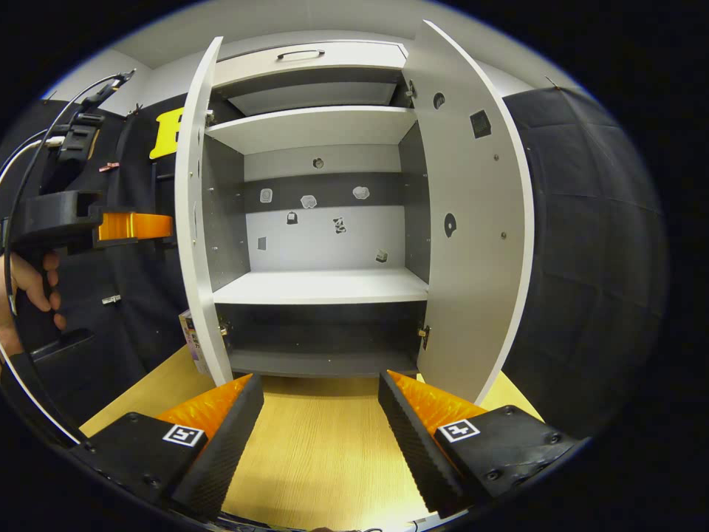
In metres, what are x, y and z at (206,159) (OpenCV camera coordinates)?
(-0.327, -0.287, 0.413)

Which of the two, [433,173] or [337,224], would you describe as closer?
[433,173]

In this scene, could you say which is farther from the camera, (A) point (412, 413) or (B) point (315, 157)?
(B) point (315, 157)

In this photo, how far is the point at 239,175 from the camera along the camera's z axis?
1.999ft

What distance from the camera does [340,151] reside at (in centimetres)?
65.1

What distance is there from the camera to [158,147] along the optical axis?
60.5 centimetres

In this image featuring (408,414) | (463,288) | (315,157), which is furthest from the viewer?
(315,157)

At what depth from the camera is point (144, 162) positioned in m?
0.596

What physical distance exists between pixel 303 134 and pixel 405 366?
0.723 m

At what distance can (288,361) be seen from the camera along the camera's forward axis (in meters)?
0.542

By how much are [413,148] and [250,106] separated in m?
0.524

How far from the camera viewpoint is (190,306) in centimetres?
36.8

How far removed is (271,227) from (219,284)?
275 millimetres

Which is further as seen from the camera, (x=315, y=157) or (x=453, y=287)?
(x=315, y=157)

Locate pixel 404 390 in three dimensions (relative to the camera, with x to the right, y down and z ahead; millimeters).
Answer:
(32, 81, 118)

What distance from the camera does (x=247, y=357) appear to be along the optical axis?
537 millimetres

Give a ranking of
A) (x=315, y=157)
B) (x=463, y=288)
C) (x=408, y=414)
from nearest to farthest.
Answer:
(x=408, y=414) < (x=463, y=288) < (x=315, y=157)

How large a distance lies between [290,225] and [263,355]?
0.439 m

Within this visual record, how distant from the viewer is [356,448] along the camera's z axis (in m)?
0.356

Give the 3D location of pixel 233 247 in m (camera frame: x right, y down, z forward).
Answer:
(-0.332, -0.062, 0.592)

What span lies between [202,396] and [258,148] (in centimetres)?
72.1

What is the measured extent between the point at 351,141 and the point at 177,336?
3.804 ft

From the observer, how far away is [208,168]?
16.89 inches
